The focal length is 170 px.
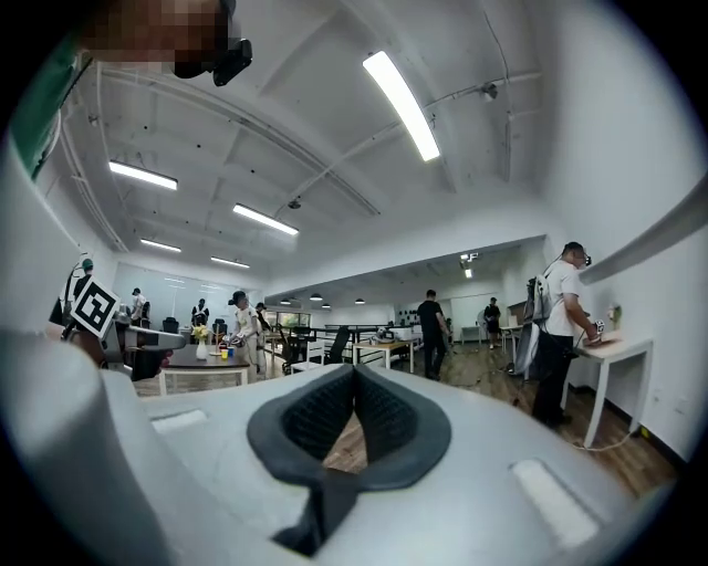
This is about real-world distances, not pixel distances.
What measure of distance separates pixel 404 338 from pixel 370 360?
3.907ft

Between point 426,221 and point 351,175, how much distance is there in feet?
5.275

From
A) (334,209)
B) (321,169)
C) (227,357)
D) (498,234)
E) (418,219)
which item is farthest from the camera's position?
(334,209)

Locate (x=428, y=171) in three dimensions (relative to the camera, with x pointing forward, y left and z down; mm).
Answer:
(2405, -1248, -1935)

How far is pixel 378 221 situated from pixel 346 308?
147.35 inches

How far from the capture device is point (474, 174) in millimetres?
2170

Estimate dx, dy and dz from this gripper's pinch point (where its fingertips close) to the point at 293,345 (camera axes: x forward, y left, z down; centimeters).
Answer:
(295.9, 122.2, 115.6)

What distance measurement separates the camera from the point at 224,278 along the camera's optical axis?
520.1cm

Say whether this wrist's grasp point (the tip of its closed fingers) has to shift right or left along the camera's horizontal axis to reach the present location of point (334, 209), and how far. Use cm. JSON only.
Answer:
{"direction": "left", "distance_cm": 49.0}

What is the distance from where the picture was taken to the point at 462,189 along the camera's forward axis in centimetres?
248.2

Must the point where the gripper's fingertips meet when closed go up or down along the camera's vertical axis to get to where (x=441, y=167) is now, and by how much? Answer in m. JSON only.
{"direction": "up", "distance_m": 2.013}

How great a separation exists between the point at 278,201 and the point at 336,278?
7.439 ft

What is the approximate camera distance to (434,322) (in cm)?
312.1

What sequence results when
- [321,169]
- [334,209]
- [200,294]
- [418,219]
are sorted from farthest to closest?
[200,294] → [334,209] → [418,219] → [321,169]

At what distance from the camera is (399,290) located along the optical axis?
6047mm

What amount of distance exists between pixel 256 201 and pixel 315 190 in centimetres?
150.0

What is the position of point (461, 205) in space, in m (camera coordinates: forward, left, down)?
(2.488, -1.870, -1.404)

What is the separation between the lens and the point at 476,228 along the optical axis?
229.4 cm

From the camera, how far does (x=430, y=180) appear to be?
2.594m

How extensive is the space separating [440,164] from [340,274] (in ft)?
10.068

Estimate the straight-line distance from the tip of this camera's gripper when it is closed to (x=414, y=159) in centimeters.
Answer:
308.1

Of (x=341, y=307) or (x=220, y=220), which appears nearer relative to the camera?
(x=220, y=220)

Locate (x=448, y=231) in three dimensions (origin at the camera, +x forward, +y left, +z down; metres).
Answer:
(2.586, -1.598, -0.913)

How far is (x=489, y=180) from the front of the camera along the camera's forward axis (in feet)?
7.125

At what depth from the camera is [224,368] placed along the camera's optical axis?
1184 mm

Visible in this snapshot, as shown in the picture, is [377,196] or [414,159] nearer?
[414,159]

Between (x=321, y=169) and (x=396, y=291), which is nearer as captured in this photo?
(x=321, y=169)
